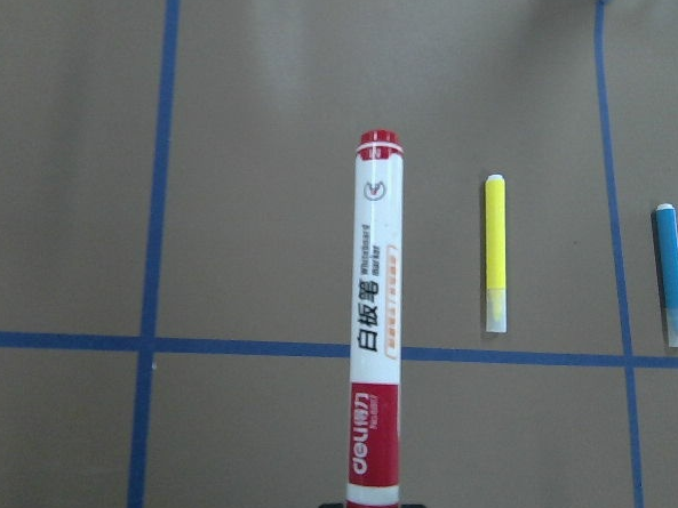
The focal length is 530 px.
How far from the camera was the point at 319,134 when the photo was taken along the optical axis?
1.377 feet

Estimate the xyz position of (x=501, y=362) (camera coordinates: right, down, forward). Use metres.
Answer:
(0.132, 0.089, 0.434)

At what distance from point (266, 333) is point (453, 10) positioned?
33.2 centimetres

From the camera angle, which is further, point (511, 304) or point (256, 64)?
point (511, 304)

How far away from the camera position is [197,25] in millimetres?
406

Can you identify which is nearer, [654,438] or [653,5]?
[654,438]

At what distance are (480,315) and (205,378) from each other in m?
0.22

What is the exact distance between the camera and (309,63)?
1.405ft

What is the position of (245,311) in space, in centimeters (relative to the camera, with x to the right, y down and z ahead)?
(-6.7, 4.1, 37.9)

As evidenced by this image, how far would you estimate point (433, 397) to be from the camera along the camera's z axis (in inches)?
16.26

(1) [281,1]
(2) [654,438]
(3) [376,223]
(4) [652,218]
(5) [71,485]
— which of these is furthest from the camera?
(4) [652,218]

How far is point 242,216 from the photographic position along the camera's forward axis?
1.281 feet

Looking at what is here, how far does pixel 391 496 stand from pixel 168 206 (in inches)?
11.12

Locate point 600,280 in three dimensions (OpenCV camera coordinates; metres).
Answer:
(0.233, 0.023, 0.474)

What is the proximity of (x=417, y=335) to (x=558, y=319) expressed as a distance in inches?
5.19

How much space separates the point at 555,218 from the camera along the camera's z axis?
47.1 centimetres

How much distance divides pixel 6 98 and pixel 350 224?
25.6 centimetres

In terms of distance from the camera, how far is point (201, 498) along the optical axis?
1.151 ft

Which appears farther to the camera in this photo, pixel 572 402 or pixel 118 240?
pixel 572 402

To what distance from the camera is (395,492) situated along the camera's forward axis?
0.500 ft

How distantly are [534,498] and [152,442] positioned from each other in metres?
0.30

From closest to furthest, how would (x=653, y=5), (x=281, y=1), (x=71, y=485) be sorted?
(x=71, y=485)
(x=281, y=1)
(x=653, y=5)

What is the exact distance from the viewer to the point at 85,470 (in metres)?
0.33
